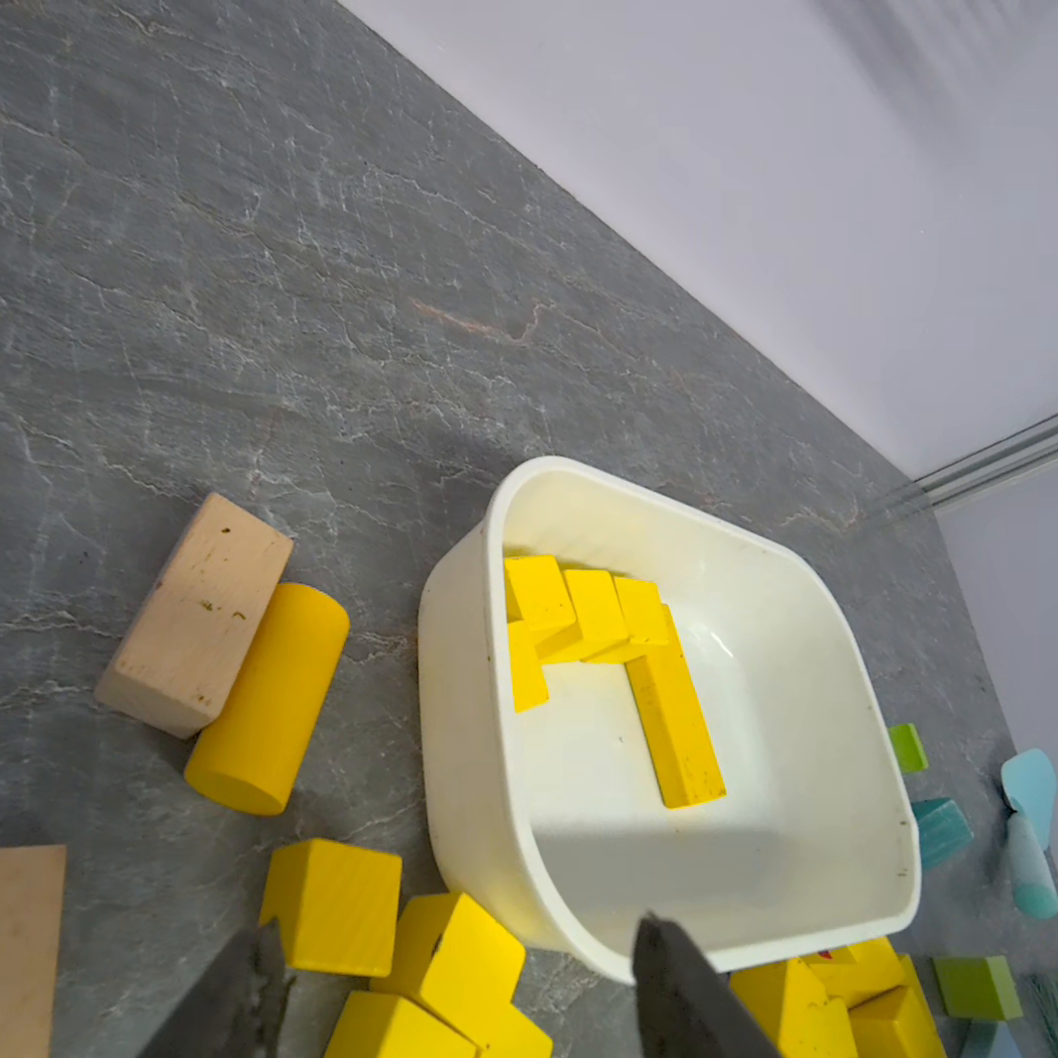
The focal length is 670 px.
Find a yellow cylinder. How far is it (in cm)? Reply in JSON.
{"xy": [247, 758], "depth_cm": 18.2}
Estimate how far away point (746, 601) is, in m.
0.359
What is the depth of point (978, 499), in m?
0.769
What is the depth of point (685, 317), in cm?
53.9
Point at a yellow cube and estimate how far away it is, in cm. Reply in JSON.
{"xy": [458, 956], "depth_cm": 19.5}
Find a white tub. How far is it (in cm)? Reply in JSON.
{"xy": [782, 870], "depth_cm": 34.0}
